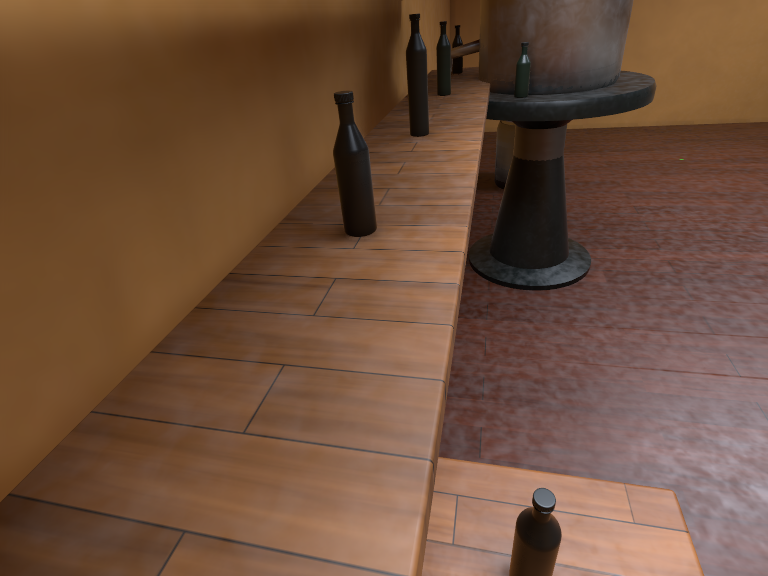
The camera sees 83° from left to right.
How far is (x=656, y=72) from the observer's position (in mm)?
4424

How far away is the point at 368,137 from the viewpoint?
1.293m

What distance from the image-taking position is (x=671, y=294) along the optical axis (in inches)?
84.29

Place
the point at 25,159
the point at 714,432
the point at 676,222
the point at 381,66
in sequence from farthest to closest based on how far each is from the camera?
the point at 676,222, the point at 381,66, the point at 714,432, the point at 25,159

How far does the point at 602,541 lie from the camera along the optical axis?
71.1cm

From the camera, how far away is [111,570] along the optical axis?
30.4 cm

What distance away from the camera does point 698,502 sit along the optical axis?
128.0cm

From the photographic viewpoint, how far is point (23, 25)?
1.643 feet

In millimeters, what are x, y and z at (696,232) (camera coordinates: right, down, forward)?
(1908, -339, 2640)

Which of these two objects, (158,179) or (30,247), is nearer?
(30,247)

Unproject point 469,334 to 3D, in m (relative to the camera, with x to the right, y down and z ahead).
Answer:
(0.399, 0.217, 2.021)

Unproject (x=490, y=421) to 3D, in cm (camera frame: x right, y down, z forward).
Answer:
(39.2, 49.2, 159.3)

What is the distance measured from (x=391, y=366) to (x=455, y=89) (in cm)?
173.5

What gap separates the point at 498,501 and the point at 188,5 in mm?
1042

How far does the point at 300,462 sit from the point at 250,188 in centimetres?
76.1

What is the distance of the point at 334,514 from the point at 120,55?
2.257ft

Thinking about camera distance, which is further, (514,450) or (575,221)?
(575,221)

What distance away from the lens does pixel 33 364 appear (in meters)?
0.530

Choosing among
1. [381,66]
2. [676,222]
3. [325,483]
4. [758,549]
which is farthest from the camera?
[676,222]

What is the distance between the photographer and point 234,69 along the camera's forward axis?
2.963 feet

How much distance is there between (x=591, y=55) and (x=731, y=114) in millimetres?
4007

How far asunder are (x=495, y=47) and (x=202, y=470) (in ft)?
6.514

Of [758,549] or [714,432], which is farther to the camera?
[714,432]
